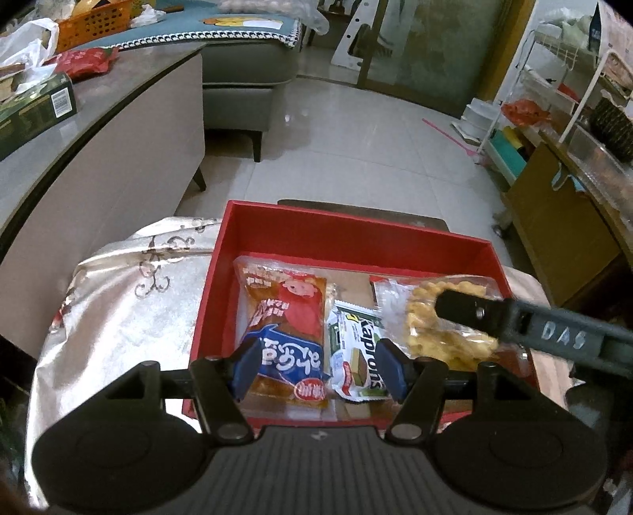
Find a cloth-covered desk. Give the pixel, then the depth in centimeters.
(119,317), 22.8 centimetres
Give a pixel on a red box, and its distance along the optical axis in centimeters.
(491,258), 28.2 centimetres
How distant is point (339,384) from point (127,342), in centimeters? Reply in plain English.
The vector from point (127,342) to point (339,384) has a length of 18.7 centimetres.
